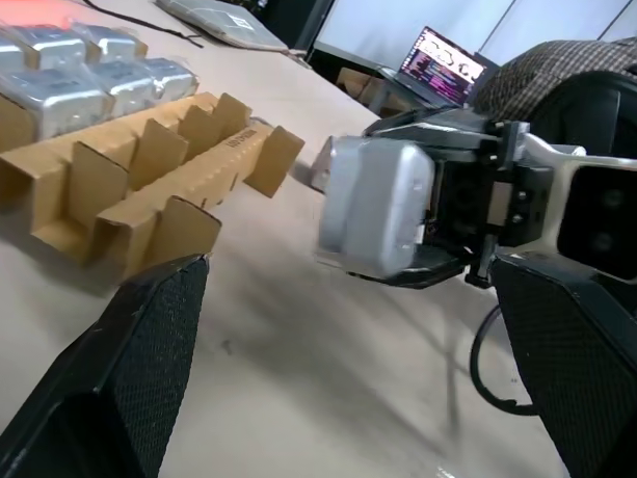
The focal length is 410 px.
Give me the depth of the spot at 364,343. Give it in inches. 8.9 in
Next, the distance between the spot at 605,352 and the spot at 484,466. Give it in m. 0.168 m
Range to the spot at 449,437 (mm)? 201 mm
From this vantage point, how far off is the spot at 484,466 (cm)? 19.8 cm
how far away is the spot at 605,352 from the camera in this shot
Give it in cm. 6.3 cm
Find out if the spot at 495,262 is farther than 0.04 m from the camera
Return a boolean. true
